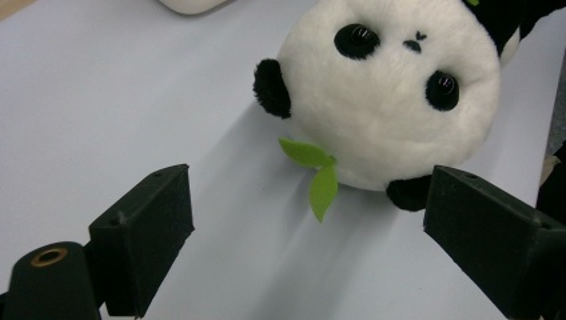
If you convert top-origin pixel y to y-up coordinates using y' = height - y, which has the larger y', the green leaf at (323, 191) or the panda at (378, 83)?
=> the panda
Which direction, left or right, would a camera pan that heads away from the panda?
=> left
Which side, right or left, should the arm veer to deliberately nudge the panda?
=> right
